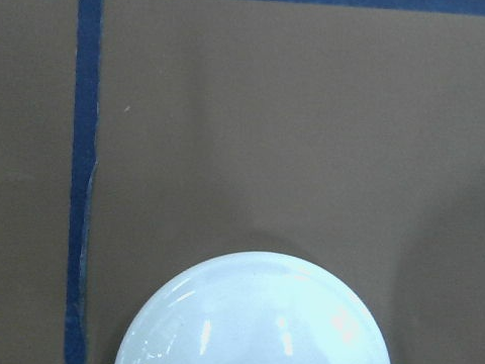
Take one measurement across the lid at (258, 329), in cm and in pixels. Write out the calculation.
Actual size: about 10.1 cm
Edges: (128, 329), (379, 329)
Size in the image = 379 - 128 = 251 px
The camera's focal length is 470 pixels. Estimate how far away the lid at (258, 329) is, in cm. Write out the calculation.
Depth = focal length * actual size / size in the image = 470 * 10.1 / 251 = 18.9 cm
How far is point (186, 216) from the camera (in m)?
0.191
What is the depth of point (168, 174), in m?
0.191
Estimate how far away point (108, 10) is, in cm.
18.7
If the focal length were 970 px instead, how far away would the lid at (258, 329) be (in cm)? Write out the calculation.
Depth = focal length * actual size / size in the image = 970 * 10.1 / 251 = 39.0 cm
